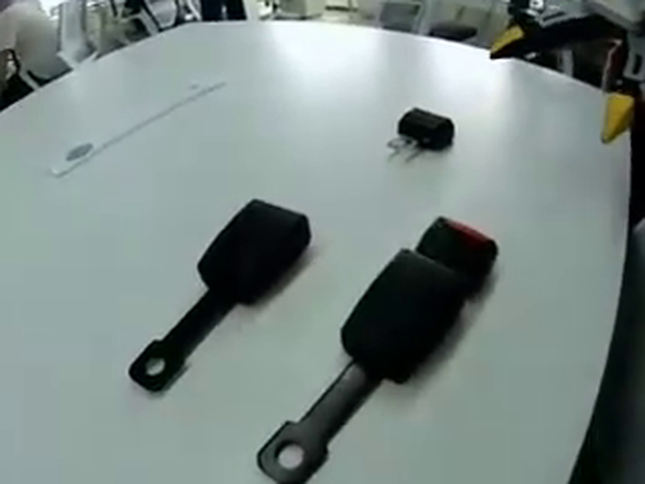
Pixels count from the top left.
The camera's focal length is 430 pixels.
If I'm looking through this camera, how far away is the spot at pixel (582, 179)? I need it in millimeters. The spot at pixel (582, 179) sits about 395 mm away.
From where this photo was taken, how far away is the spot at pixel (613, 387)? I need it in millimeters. Around 232 mm.
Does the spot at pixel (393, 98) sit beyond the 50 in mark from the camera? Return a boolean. False
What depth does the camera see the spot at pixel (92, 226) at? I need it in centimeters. 34.7 cm or so.
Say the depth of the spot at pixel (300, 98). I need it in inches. Roughly 20.7 in.
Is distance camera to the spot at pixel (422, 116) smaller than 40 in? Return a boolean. True
